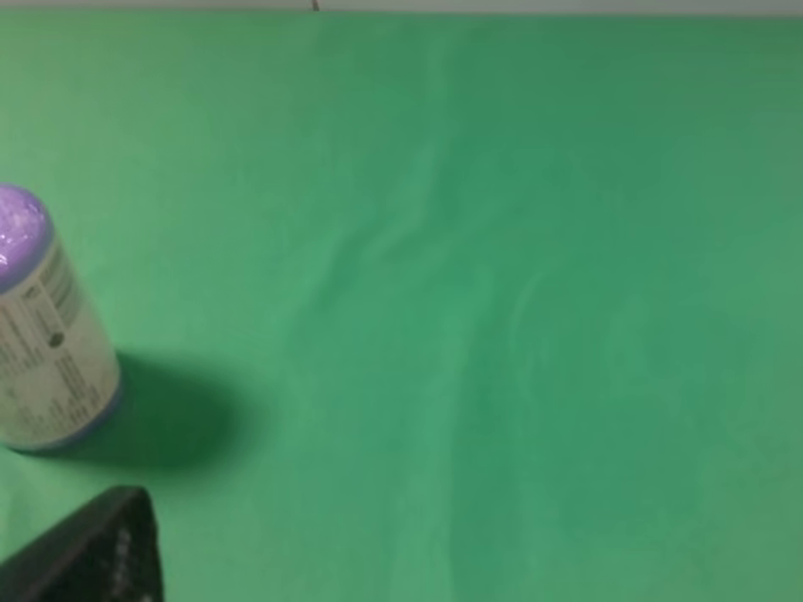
<question>What's the along-axis gap between the gripper tips and the can near (43, 331)?</question>
<answer>About 8.5 in</answer>
<question>The gripper must shift which way to line up with the can near (43, 331), left or right?</question>
<answer>Left</answer>
